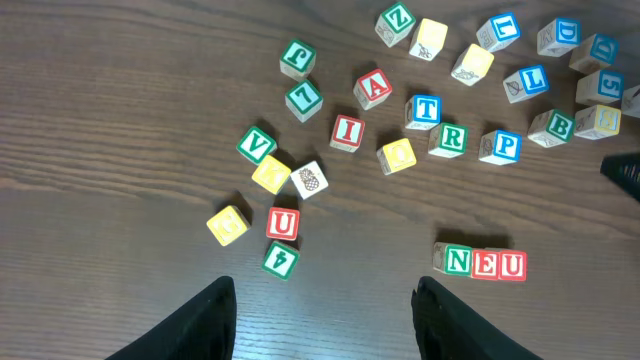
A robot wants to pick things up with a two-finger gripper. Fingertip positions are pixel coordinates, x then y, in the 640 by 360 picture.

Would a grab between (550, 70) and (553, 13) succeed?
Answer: Yes

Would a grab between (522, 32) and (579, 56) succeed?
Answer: No

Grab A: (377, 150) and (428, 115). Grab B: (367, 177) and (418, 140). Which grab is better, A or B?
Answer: B

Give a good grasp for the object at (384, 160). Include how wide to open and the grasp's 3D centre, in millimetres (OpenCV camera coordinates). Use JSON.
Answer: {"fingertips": [[381, 129], [406, 187]], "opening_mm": 70, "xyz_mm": [80, -25, 366]}

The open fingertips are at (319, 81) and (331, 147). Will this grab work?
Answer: No

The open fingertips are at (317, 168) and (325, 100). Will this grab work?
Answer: No

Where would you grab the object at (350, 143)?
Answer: [[322, 130], [367, 143]]

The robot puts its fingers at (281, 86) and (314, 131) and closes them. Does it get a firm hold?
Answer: Yes

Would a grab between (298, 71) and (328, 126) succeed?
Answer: No

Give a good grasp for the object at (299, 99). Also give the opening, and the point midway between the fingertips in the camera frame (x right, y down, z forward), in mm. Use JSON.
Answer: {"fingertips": [[285, 119], [321, 90]], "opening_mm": 53, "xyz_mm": [-21, -85, 364]}

